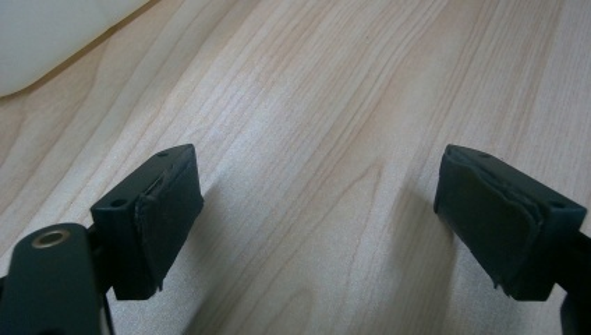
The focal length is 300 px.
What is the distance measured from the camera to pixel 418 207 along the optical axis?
0.10 m

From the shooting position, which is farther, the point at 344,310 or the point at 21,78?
the point at 21,78

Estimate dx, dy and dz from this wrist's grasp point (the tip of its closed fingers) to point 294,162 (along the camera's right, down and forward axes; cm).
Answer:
(-1.0, -0.4, -0.3)

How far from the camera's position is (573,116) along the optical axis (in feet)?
0.39

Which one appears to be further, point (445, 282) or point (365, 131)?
point (365, 131)

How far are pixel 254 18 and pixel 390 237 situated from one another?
11.2 centimetres

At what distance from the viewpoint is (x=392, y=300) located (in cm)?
8.9

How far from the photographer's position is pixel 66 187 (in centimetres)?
10.4

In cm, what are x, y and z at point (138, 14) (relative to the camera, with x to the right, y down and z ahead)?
(-7.3, -7.1, 13.9)

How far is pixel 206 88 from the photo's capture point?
0.12 meters

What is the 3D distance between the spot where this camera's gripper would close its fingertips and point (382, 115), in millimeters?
33

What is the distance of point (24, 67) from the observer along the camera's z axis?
0.11 m

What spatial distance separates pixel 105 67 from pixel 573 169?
0.610 ft

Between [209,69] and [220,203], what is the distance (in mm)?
60

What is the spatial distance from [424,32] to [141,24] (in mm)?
129

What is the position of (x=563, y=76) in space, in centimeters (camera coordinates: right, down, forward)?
(11.3, -3.9, 12.7)

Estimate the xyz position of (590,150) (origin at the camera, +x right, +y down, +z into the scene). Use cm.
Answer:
(10.9, -0.7, 11.1)

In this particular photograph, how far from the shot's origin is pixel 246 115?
11.7 cm

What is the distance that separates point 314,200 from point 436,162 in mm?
47

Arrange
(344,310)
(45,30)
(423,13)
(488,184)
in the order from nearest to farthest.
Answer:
(488,184), (344,310), (45,30), (423,13)

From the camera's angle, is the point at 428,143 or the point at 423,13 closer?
the point at 428,143

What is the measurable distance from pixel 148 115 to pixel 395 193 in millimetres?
96

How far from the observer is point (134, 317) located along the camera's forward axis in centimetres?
8.7

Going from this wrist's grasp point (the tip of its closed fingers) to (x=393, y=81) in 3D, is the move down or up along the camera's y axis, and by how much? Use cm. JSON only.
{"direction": "up", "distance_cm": 3.7}

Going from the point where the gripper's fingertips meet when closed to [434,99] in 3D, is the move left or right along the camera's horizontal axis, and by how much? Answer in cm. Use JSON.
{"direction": "right", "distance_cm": 4.6}

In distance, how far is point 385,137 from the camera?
0.11 m

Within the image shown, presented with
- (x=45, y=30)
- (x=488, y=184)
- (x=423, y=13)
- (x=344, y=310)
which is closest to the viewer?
(x=488, y=184)
